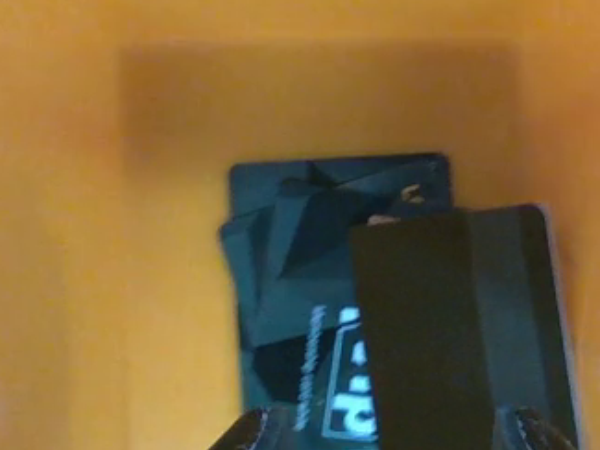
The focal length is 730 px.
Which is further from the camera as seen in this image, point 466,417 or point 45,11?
point 466,417

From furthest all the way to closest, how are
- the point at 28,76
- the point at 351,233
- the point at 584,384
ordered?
the point at 351,233 → the point at 584,384 → the point at 28,76

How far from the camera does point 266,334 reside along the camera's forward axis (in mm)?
174

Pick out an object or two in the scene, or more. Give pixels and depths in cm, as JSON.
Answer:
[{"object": "plain dark card", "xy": [458, 308], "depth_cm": 14.8}, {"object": "black card", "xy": [292, 253], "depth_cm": 17.3}]

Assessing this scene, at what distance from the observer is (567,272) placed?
151mm

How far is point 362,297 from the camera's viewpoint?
0.167 meters

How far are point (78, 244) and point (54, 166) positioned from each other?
19 mm

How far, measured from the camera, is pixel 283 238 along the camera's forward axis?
0.174 meters

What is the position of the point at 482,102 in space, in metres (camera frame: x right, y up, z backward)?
(0.045, 0.030, -0.174)

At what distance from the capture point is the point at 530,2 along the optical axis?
14.6cm

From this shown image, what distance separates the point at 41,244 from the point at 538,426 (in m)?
0.084

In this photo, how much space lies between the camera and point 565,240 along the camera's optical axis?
0.152 meters

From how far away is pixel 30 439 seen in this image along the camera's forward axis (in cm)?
12.1

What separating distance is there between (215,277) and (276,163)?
0.100ft

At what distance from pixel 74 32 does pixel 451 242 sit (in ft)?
0.271

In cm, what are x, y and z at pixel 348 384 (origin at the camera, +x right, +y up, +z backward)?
(1.2, -3.7, -17.3)

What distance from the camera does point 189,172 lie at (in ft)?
0.574

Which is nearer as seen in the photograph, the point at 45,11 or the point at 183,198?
the point at 45,11
